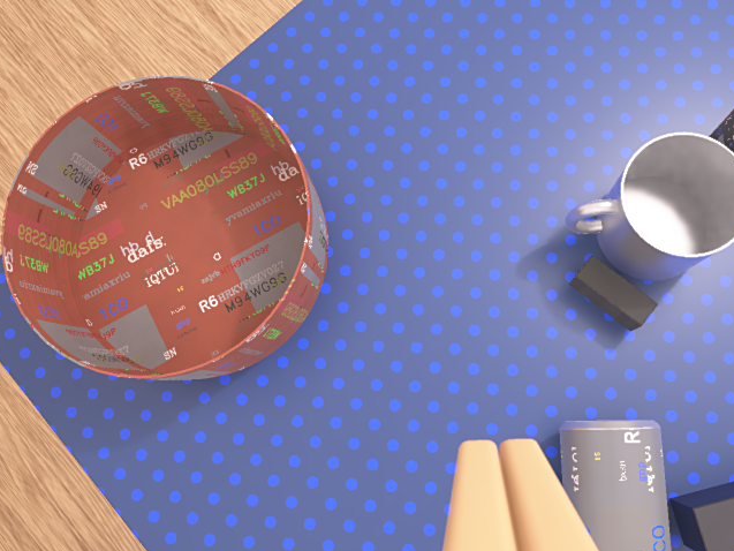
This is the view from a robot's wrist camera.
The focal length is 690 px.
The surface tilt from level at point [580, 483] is 51 degrees.
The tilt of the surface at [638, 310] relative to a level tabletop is 0 degrees.
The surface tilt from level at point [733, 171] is 90 degrees.
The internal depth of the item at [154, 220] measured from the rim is 84 millimeters.
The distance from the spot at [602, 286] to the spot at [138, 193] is 365 millimeters.
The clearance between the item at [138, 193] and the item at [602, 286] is 182 millimeters.
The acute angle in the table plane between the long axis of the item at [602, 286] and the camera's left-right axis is 40 degrees.
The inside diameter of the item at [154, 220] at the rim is 203 millimeters.
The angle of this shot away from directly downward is 14 degrees.
